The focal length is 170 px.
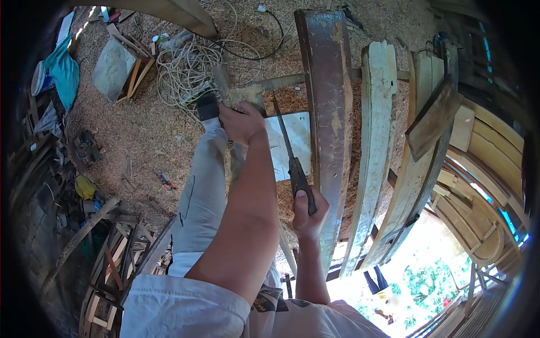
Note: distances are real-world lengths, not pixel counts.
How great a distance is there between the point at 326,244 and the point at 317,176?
1.596 ft

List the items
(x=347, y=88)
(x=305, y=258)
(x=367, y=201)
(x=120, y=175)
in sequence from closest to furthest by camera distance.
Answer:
(x=305, y=258), (x=347, y=88), (x=367, y=201), (x=120, y=175)

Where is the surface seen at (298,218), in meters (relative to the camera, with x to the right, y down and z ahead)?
(0.048, 0.082, 0.313)

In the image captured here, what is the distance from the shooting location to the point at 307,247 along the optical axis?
0.333 meters

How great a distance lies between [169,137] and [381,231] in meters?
1.544

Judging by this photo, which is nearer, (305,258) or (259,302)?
(259,302)

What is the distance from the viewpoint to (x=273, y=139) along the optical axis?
49.2 cm

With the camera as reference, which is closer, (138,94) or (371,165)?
(371,165)

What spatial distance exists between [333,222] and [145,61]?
4.157 feet

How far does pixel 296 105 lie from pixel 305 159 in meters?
0.463

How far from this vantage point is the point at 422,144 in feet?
1.668

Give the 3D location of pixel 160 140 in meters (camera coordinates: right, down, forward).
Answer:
(-0.772, -0.233, 0.994)

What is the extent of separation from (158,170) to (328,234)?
1.262 m

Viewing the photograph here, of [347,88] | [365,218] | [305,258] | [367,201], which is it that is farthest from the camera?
[365,218]

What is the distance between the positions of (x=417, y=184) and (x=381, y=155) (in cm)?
44.5

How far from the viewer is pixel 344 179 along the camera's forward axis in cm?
58.6

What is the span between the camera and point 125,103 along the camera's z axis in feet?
2.514

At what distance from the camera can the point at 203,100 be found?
2.772 feet

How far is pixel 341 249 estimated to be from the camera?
2.178 metres

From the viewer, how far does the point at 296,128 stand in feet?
1.574

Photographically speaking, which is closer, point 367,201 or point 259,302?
point 259,302

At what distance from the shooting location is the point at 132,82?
2.050 ft

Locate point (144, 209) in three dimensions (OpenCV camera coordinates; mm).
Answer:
(-1273, 350, 1351)
